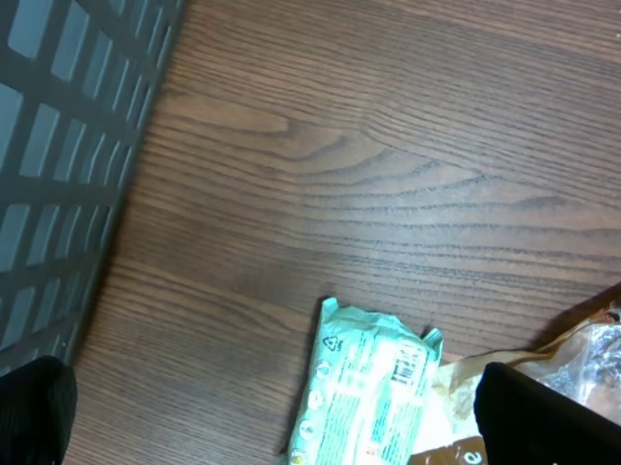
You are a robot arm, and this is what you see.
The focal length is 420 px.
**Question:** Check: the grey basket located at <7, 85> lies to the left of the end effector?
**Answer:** Yes.

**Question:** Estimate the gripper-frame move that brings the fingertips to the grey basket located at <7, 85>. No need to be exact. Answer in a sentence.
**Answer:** The TCP reaches the grey basket located at <7, 85> after a tool-frame translation of 3 inches to the left, 2 inches up and 2 inches forward.

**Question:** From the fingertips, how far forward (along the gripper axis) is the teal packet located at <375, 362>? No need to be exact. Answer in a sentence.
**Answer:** The along-axis distance from the fingertips to the teal packet located at <375, 362> works out to 5 inches.

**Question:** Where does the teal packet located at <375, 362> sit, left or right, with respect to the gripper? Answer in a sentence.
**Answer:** In the photo, the teal packet located at <375, 362> is found to the right of the gripper.

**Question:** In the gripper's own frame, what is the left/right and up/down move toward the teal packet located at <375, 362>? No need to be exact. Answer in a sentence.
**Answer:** The alignment correction needed for the teal packet located at <375, 362> in the tool frame is 3 inches to the right and 4 inches down.

